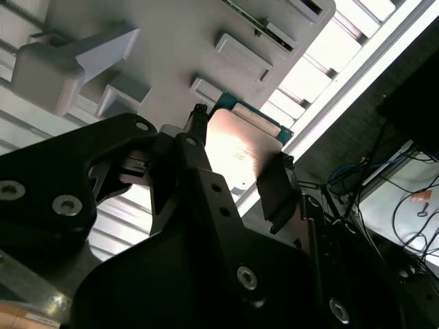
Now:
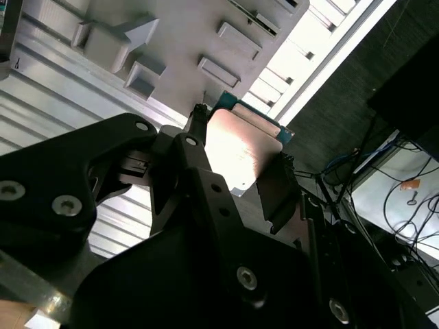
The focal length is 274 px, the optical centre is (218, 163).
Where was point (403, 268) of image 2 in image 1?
[412, 280]
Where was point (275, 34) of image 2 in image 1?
[291, 49]
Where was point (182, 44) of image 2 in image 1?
[171, 60]
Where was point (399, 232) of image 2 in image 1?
[408, 244]
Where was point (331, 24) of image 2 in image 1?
[361, 34]
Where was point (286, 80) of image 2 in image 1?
[301, 103]
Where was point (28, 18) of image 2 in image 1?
out of view
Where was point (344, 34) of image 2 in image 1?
[378, 47]
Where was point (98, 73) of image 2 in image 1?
hidden
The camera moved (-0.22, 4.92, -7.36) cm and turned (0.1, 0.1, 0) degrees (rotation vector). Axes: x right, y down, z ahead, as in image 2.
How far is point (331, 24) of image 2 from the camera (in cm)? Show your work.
Match in image 1: (361, 34)
Lens distortion: small
Without the rotation = (361, 34) rotated by (-0.1, -0.1, 0) degrees = (360, 35)
Shift in x = 360 - 331 = 29 px
Pixels from centre = 360 - 218 = 142 px
Depth = (focal length * move right - pixels from centre * move ahead) / shift = (274 * (-0.22) - 142 * (-7.36)) / 29 = (-60.28 - (-1045.12)) / 29 = 984.84 / 29 = 34.0 cm
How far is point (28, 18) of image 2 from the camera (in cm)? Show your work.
Match in image 1: out of view, so can't triangulate
Estimated depth ≈ 33.3 cm
